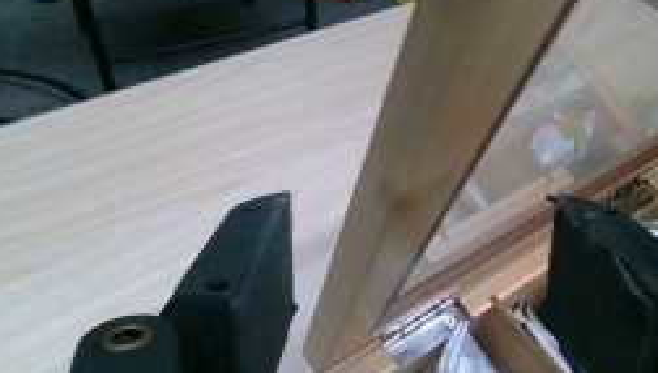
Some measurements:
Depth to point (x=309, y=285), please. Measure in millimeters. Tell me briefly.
In this image, the depth of point (x=309, y=285) is roughly 316 millimeters.

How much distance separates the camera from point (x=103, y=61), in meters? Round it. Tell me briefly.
From the lens, point (x=103, y=61) is about 1.08 meters away.

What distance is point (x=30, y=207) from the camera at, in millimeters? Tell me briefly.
The estimated depth of point (x=30, y=207) from the camera is 339 millimeters.

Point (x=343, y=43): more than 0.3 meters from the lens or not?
Yes.

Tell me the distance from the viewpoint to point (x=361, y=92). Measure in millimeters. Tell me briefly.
The camera sees point (x=361, y=92) at a depth of 427 millimeters.

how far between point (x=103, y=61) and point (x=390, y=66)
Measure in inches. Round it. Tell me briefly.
The distance separating point (x=103, y=61) and point (x=390, y=66) is roughly 31 inches.

